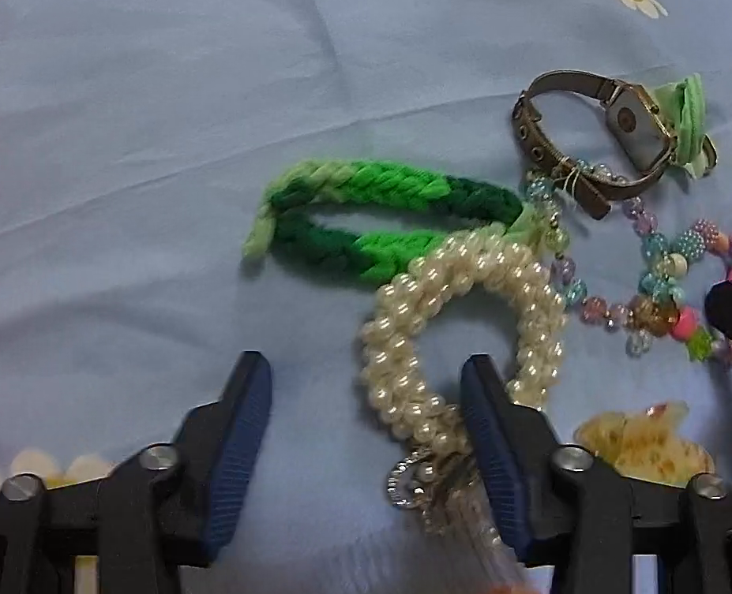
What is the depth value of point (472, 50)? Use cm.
about 16.3 cm

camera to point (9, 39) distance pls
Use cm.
about 13.0 cm

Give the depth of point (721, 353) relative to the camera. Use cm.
about 15.0 cm

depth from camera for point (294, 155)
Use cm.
about 14.0 cm

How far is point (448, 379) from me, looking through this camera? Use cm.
about 13.3 cm

